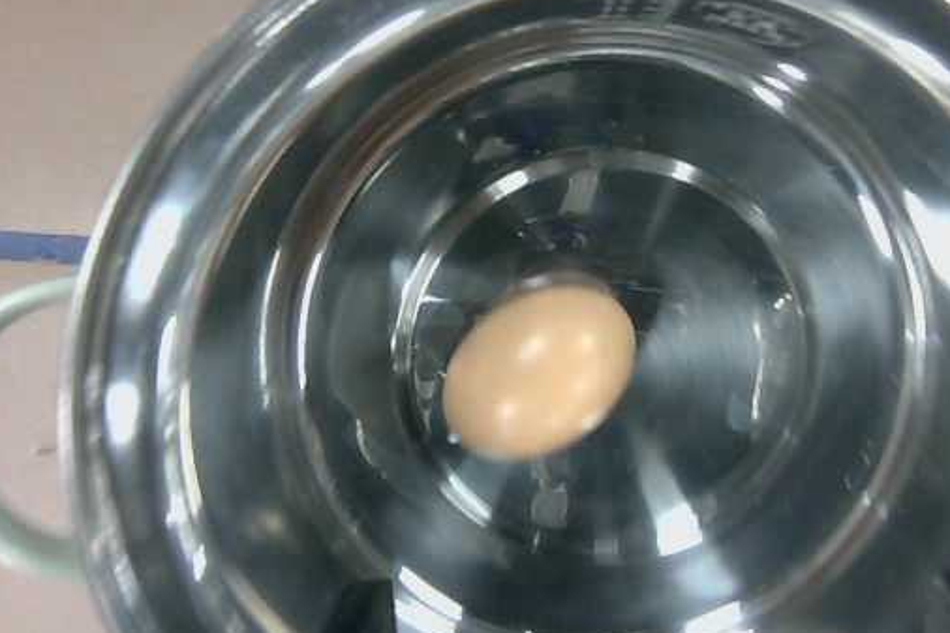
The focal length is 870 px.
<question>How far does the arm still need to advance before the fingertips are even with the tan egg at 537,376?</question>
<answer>approximately 7.8cm</answer>
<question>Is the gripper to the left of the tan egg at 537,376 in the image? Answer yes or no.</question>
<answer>no</answer>
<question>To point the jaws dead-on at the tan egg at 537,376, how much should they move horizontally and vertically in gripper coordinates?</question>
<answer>2.6cm to the left and 2.5cm up</answer>
